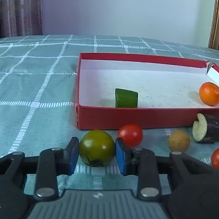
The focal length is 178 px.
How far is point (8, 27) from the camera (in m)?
0.888
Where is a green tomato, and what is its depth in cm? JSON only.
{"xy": [97, 148], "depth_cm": 14.2}
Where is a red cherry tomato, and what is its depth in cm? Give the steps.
Pixel: (130, 135)
Edge pixels: (122, 126), (140, 143)
Apparent span = √((140 - 122)² + (143 - 126)²) = 25 px
True span ≈ 2.7 cm
Distance = focal length · true span / apparent span = 178 · 2.7 / 25 = 19.2 cm
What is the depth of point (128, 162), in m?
0.099
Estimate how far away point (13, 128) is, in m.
0.199
